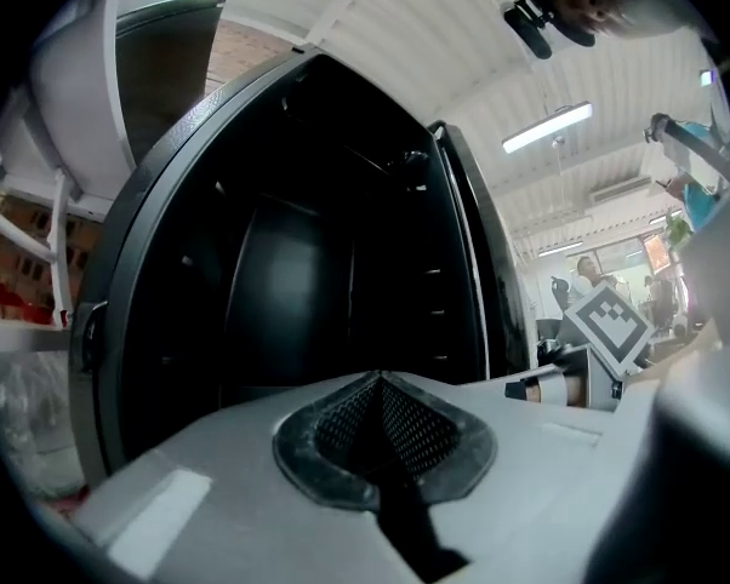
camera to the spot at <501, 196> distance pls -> Roughly 2.52 m.
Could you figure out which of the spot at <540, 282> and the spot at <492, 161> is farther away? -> The spot at <540, 282>.
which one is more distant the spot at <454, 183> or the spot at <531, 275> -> The spot at <531, 275>.
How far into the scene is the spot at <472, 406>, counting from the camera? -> Roughly 0.06 m.
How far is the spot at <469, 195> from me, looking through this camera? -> Roughly 0.27 m.
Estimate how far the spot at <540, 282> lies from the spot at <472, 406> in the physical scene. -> Roughly 5.63 m.
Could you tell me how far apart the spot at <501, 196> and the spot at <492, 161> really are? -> Roughly 0.85 m.
